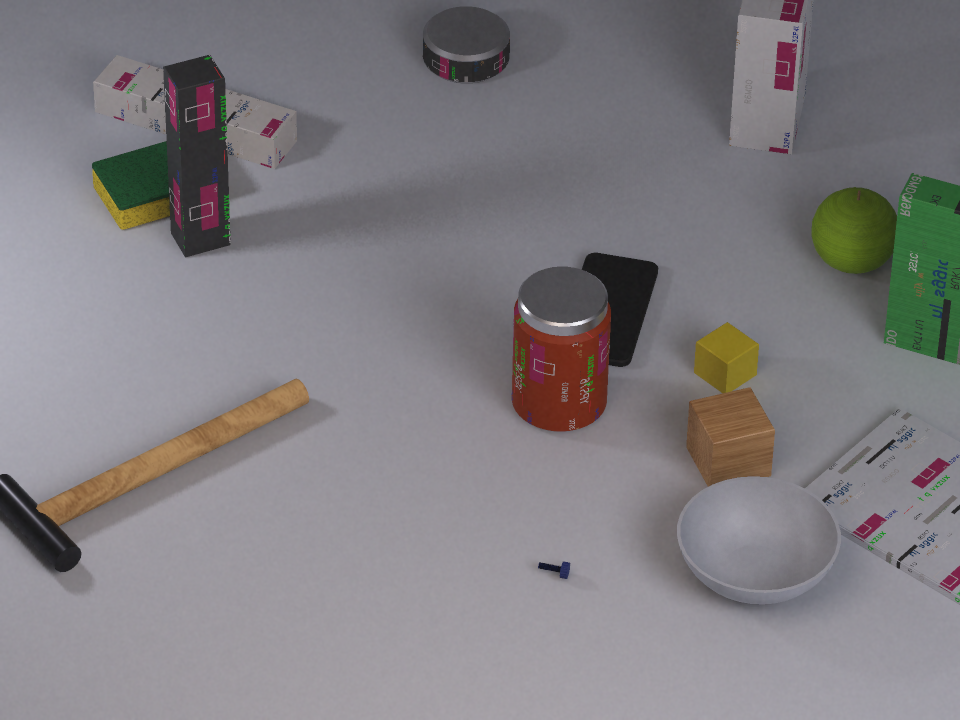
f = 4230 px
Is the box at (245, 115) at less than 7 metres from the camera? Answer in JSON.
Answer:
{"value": true}
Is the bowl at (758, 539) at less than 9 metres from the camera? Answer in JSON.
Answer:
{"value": true}
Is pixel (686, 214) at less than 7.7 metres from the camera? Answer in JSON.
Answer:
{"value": true}
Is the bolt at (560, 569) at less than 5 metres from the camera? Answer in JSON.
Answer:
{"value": true}
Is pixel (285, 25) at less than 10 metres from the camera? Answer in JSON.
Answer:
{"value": true}
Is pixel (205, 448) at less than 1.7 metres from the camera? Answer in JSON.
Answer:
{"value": false}
